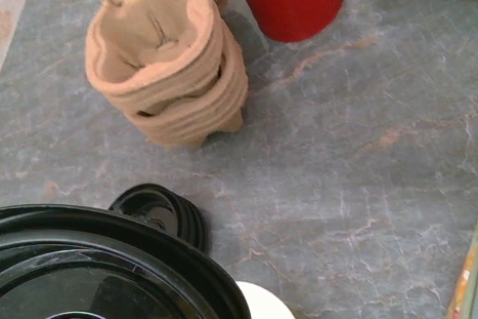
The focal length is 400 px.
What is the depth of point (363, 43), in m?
0.368
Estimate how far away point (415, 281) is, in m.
0.305
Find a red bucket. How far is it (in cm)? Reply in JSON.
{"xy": [294, 5], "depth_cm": 35.2}
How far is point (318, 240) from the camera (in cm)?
34.0
